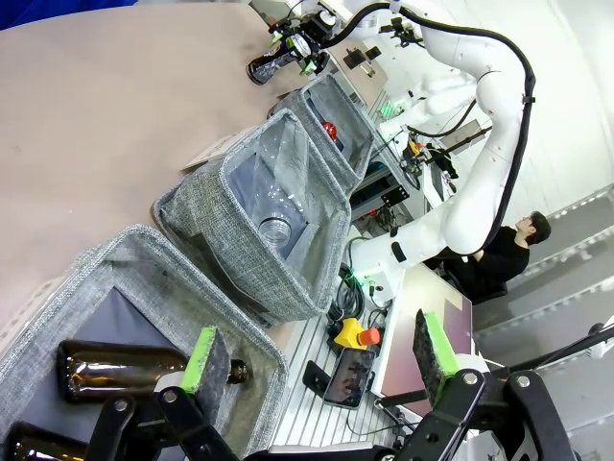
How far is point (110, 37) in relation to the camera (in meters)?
0.416

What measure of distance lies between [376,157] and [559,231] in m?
2.289

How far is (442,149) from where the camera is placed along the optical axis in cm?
239.3

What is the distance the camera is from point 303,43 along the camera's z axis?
651 mm

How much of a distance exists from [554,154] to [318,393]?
3.362m

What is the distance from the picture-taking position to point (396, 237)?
899mm

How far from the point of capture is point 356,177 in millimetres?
693

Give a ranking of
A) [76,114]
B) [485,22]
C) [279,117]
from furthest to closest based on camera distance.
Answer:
[485,22], [279,117], [76,114]

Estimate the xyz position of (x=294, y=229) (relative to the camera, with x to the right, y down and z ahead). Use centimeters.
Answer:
(-2.2, -1.1, 58.5)

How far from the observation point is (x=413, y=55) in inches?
105.12

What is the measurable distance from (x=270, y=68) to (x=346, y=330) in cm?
60.1

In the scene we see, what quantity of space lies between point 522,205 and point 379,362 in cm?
313.5

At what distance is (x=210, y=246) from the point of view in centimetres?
36.2

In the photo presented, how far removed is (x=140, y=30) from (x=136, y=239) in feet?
1.385

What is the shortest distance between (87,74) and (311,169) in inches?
15.80

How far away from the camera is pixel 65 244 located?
11.22 inches

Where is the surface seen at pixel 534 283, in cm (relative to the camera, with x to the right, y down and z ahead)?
(209.9, 44.3, 272.0)

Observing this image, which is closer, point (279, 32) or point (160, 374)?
point (160, 374)

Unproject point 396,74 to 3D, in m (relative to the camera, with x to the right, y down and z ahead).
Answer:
(0.796, -1.433, 2.807)

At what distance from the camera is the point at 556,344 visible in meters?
2.265

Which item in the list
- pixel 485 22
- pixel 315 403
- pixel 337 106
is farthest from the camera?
pixel 485 22

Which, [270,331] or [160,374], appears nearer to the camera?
[160,374]

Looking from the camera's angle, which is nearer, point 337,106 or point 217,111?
point 217,111
